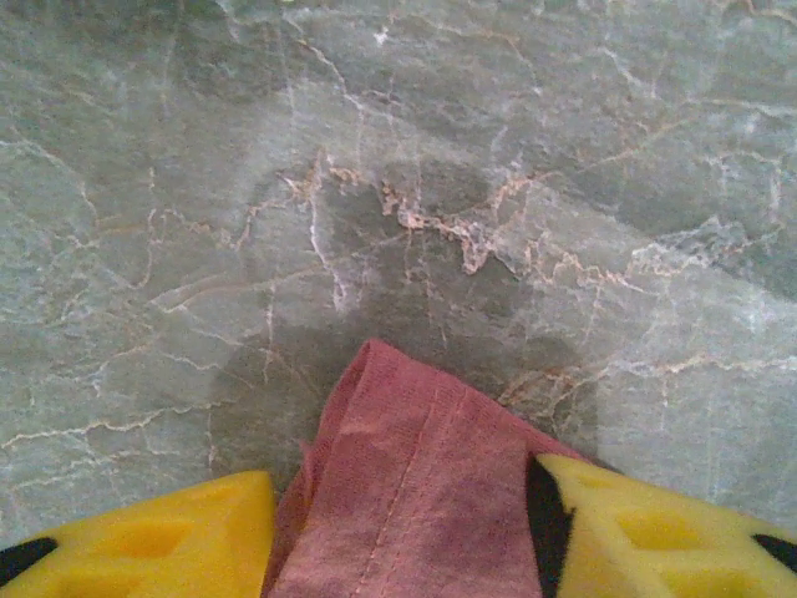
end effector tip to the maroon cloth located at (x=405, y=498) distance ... 0.3 cm
